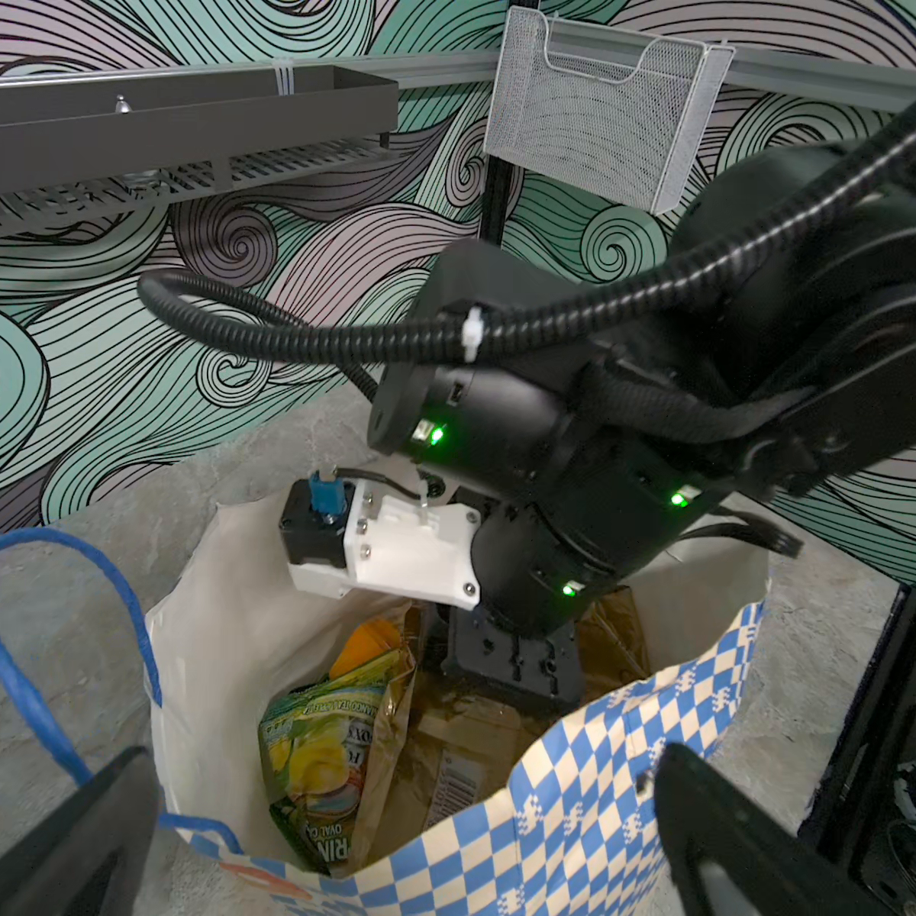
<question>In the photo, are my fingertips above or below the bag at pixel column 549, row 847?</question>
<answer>above</answer>
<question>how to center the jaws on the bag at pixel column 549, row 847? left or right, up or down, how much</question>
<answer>right 5.5 centimetres; down 11.3 centimetres</answer>
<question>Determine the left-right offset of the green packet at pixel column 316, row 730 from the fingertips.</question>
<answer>left 5.8 centimetres</answer>
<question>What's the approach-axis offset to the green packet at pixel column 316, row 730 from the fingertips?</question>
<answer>18.6 centimetres</answer>
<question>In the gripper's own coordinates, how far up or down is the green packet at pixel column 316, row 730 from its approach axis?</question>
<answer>down 22.6 centimetres</answer>
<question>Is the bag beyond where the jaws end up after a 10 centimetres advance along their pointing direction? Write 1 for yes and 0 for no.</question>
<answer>0</answer>
